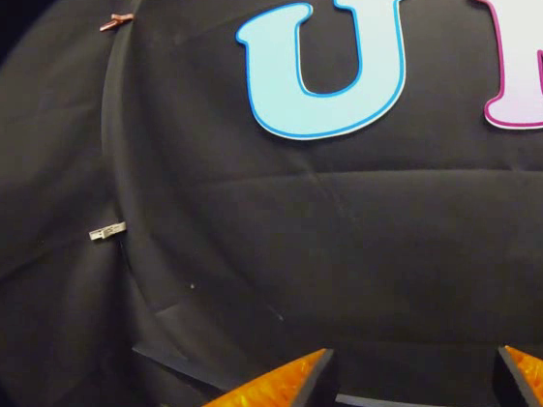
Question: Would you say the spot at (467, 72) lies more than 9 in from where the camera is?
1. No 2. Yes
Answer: 2.

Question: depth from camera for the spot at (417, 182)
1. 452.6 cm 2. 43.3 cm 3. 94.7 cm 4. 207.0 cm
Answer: 2.

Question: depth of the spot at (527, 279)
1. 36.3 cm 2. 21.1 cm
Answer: 1.

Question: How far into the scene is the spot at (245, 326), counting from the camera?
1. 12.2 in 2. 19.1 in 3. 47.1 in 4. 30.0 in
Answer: 4.

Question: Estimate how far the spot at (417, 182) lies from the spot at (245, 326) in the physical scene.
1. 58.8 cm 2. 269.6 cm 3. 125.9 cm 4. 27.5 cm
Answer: 1.

